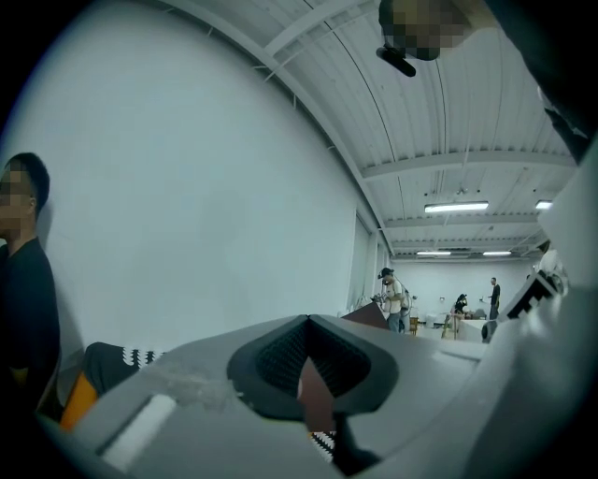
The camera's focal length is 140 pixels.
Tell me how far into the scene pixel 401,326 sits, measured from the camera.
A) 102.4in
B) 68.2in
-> B
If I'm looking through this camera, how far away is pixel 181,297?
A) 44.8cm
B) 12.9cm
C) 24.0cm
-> A
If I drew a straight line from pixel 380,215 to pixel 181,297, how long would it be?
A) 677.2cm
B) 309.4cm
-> B
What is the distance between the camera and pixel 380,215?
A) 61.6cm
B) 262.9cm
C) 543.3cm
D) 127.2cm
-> B
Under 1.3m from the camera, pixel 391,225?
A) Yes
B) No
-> B
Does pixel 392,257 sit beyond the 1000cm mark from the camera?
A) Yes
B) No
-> B
